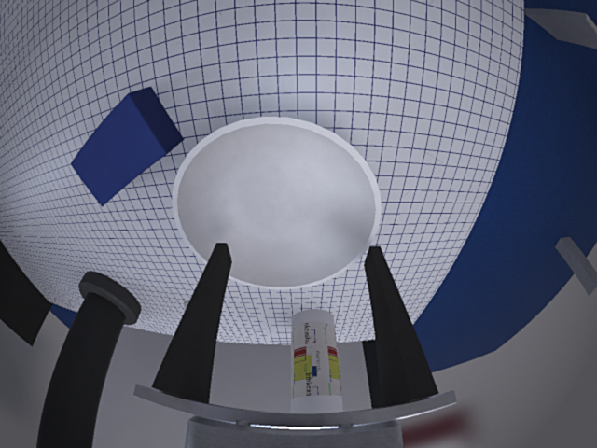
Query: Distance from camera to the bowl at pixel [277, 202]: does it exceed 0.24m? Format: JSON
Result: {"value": false}
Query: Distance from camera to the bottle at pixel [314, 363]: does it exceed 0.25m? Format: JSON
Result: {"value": false}
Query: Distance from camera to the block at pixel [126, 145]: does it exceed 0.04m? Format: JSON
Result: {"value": true}
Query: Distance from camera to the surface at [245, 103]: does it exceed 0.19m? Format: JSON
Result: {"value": false}
